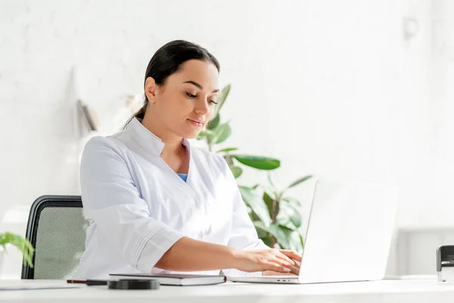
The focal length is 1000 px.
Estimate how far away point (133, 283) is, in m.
1.696
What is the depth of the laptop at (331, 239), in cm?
203.7
